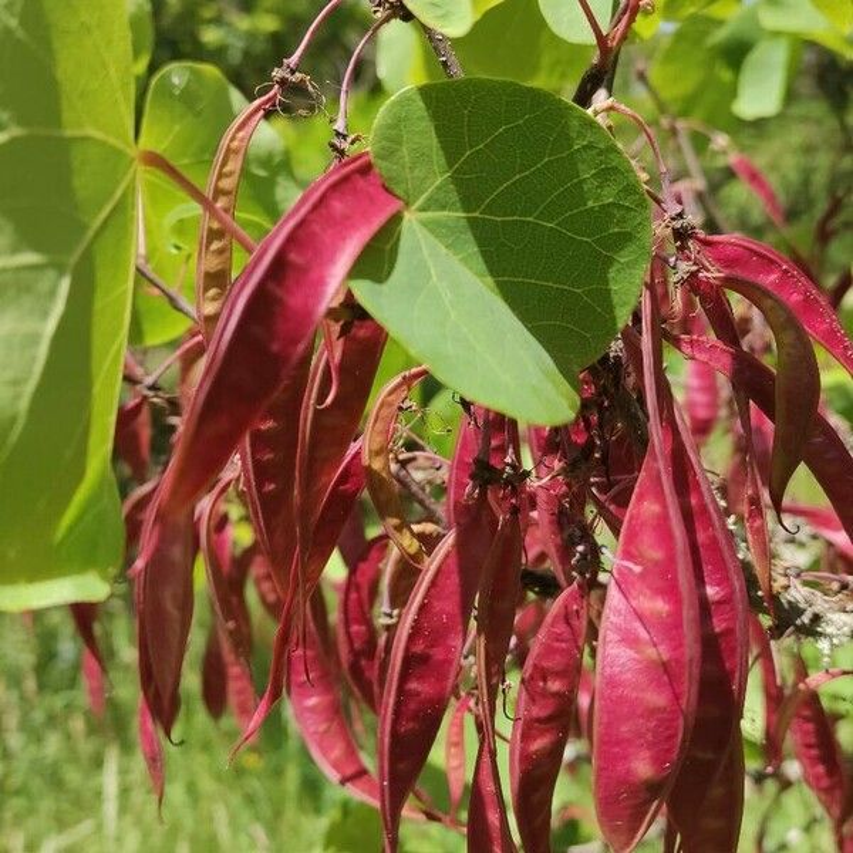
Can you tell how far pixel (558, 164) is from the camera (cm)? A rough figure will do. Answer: About 37 cm.
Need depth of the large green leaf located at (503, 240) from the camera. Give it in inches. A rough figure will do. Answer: Roughly 14 in.
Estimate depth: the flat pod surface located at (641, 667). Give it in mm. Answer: Its depth is about 344 mm.
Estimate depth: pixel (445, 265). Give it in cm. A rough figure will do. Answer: 35 cm or so.
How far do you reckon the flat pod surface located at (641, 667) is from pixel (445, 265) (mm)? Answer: Around 86 mm.
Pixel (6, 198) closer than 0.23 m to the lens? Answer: no
